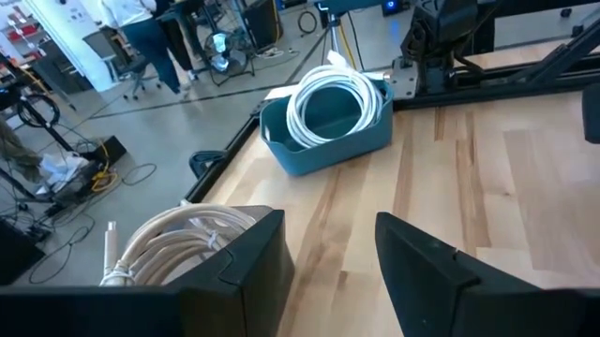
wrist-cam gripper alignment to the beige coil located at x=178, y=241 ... 142 mm to the left; 123 mm down
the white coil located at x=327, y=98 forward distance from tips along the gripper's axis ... 440 mm
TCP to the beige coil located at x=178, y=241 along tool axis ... 179 mm
